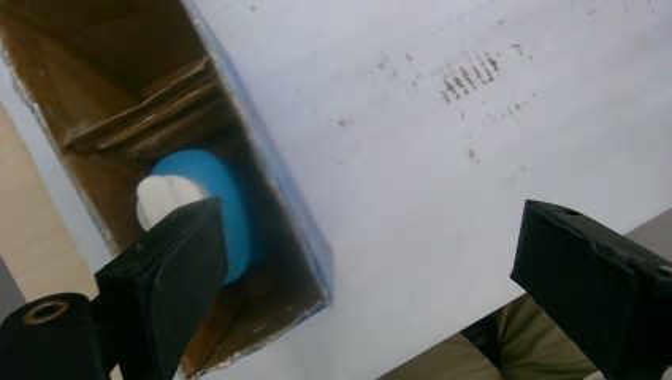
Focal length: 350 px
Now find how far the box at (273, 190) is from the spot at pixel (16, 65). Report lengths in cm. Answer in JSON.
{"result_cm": 16.4}
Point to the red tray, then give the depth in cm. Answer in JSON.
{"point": null, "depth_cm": null}
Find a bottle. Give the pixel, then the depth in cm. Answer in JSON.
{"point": [230, 190], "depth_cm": 20.0}
